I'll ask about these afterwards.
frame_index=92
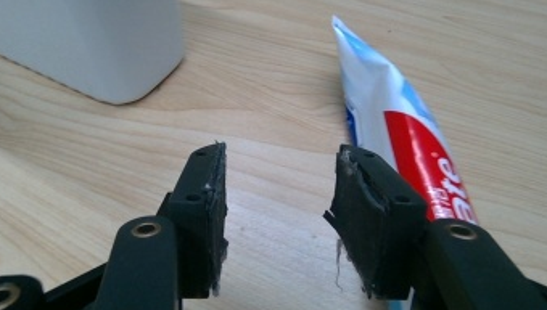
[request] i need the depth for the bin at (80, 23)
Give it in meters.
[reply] 0.158 m
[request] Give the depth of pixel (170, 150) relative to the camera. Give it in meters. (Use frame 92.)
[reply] 0.187 m
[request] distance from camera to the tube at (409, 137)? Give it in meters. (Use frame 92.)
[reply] 0.152 m
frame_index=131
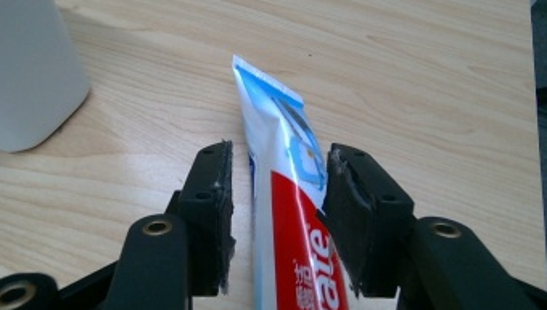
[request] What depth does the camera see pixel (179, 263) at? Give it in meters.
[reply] 0.059 m
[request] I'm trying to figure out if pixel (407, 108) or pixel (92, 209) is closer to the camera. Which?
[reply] pixel (92, 209)
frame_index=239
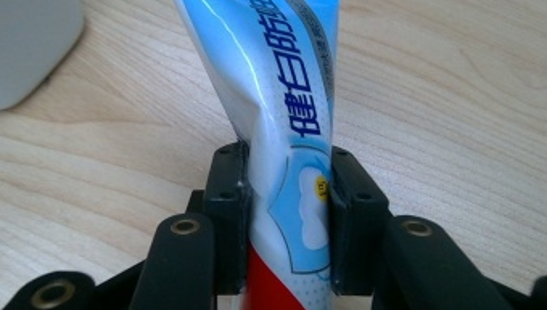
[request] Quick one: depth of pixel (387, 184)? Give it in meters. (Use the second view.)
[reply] 0.081 m
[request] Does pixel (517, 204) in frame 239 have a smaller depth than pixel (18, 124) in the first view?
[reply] yes
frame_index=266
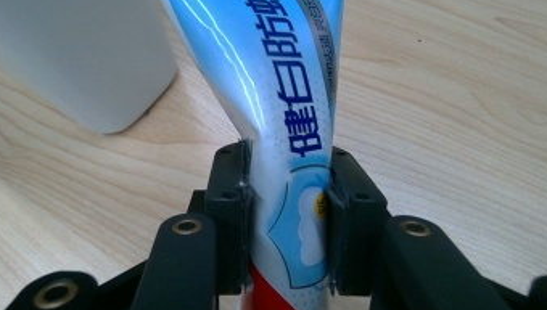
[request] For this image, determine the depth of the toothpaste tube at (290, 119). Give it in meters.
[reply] 0.083 m
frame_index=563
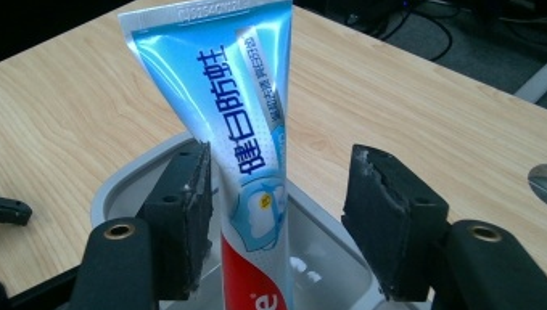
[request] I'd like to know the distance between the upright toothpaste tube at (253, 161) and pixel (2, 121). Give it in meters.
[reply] 0.374 m
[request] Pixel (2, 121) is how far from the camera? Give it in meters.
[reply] 0.345 m
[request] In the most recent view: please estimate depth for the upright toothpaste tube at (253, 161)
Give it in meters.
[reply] 0.096 m
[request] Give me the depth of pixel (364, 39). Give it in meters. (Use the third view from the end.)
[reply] 0.166 m
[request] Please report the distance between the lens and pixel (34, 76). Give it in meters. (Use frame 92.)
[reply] 0.217 m
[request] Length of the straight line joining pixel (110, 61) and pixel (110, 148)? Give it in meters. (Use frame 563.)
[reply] 0.144 m
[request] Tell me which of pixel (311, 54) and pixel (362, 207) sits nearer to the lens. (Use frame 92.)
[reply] pixel (362, 207)
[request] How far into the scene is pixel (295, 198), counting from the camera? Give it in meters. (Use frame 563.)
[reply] 0.149 m
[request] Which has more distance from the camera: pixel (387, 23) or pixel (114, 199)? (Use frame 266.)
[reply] pixel (387, 23)
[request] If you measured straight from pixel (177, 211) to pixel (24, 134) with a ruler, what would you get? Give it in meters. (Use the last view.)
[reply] 0.350 m
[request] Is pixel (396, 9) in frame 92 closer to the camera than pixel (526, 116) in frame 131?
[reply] no
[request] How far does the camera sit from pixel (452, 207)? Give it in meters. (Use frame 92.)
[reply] 0.130 m
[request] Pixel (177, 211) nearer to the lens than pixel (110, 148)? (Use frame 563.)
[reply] yes
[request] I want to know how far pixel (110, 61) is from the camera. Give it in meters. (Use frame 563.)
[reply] 0.407 m
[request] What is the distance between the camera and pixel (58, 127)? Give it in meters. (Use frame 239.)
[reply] 0.146 m
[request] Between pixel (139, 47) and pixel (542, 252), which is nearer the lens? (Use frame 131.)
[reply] pixel (542, 252)
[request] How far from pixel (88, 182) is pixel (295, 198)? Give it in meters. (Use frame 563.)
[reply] 0.225 m
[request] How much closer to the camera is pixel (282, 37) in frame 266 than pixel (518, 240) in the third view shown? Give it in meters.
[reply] 0.055 m
